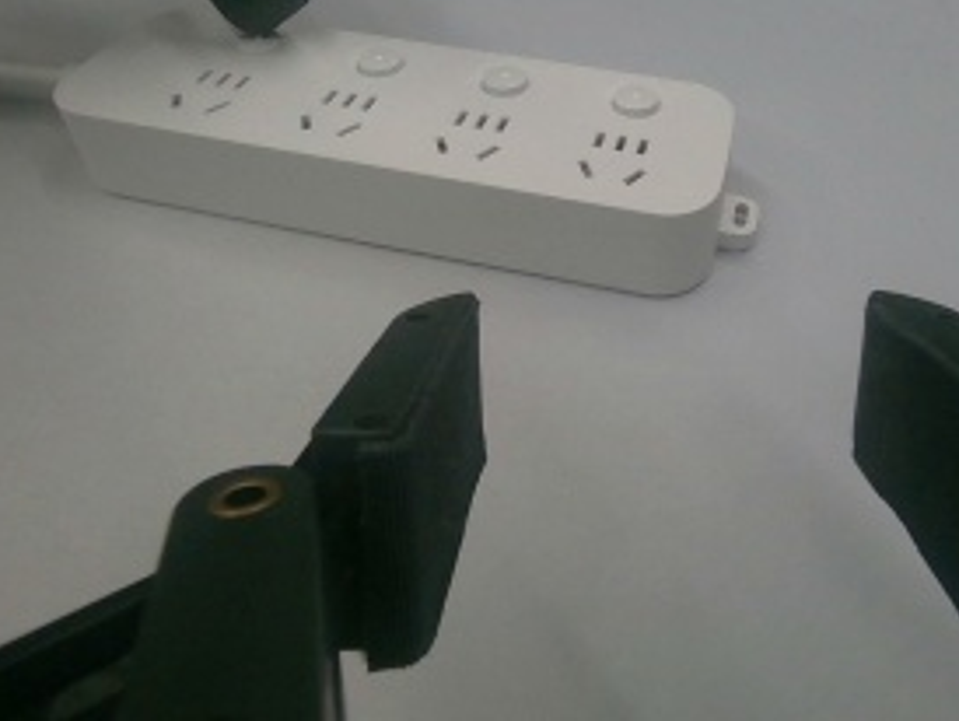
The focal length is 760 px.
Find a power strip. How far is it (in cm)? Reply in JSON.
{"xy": [526, 166], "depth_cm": 20.9}
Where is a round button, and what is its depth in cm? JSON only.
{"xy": [505, 82], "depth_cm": 23.4}
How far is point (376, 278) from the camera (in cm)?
21.8
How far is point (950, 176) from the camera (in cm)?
26.5
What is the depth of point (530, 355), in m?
0.20
